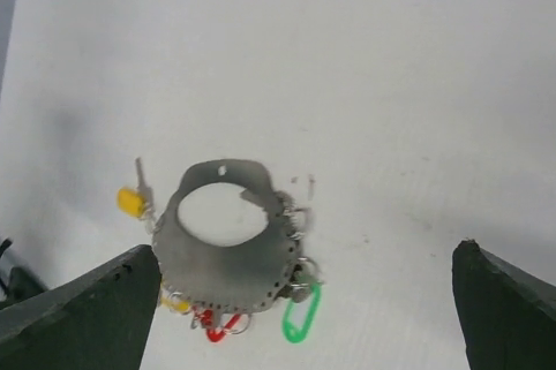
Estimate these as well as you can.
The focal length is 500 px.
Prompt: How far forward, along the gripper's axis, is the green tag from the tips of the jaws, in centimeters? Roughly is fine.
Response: 7

